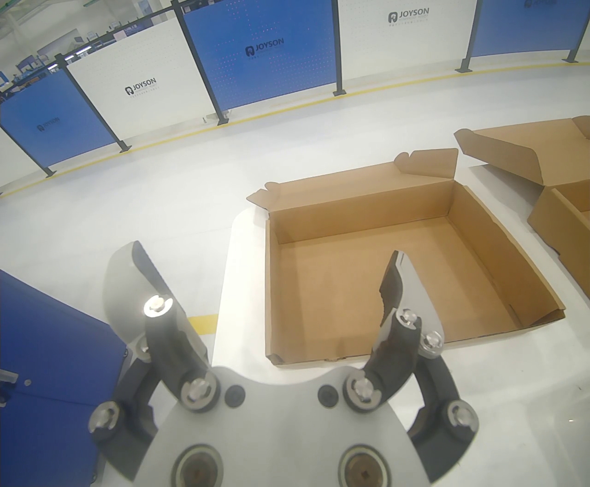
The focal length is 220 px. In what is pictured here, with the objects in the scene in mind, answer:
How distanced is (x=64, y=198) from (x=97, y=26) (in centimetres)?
196.9

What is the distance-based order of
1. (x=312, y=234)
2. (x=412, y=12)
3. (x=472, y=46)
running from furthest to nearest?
1. (x=472, y=46)
2. (x=412, y=12)
3. (x=312, y=234)

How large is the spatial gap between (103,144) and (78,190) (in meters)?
0.87

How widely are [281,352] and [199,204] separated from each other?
177.2cm

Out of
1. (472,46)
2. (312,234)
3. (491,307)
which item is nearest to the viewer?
(491,307)

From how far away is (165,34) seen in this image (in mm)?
2100

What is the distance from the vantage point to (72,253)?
177.6 cm

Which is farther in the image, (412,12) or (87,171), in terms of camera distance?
(87,171)

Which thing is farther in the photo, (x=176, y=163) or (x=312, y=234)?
(x=176, y=163)

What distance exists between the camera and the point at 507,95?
6.340ft

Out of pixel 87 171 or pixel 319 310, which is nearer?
pixel 319 310

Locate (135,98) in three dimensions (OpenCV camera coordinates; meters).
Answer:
(-1.852, -1.771, 2.570)

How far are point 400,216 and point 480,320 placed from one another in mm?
192

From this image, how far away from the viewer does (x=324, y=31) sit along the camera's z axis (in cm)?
215.7

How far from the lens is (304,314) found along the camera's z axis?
0.32m

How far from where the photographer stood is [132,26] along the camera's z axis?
202.8 centimetres

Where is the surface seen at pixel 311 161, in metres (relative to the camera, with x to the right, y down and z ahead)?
(0.215, -0.689, 1.863)

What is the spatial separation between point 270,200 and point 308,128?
211.8 cm

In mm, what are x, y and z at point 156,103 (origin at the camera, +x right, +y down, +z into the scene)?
(-1622, -1742, 2641)

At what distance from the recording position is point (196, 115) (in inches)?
111.07

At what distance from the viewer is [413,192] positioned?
358mm

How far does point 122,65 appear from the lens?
2275mm

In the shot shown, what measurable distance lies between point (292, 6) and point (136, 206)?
7.982 ft
